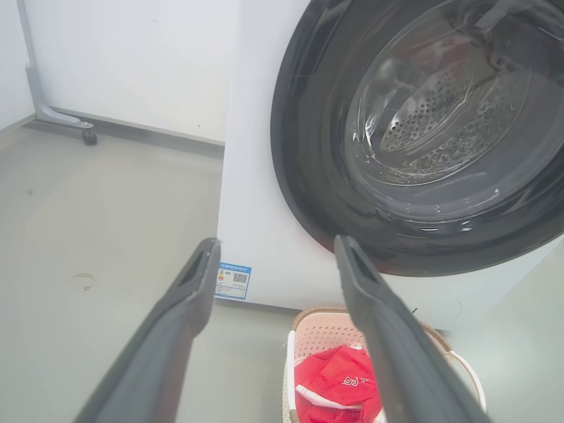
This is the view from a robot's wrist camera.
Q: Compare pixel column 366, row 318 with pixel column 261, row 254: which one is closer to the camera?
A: pixel column 366, row 318
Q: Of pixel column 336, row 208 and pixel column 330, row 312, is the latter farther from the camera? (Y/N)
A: Y
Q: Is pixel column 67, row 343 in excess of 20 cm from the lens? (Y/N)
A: Y
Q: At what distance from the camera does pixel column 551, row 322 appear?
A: 81.1 cm
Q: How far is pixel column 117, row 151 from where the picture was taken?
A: 107.4 cm
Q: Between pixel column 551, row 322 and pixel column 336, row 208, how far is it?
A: 88.6 cm
